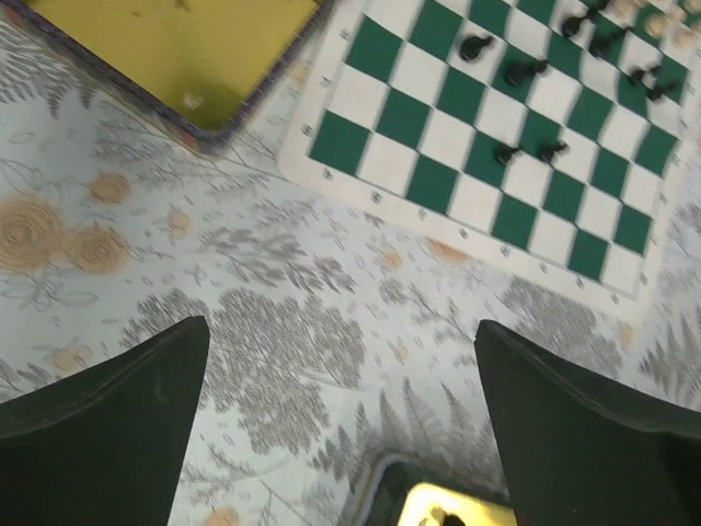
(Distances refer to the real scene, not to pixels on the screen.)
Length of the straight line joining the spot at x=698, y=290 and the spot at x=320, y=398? roughly 352 millimeters
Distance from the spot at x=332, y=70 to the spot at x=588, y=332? roughly 286 millimeters
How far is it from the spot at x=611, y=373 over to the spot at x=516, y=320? roughly 101 millimeters
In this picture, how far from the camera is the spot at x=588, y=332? roughly 380 millimeters
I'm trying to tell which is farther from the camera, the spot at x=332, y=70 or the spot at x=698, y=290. the spot at x=698, y=290
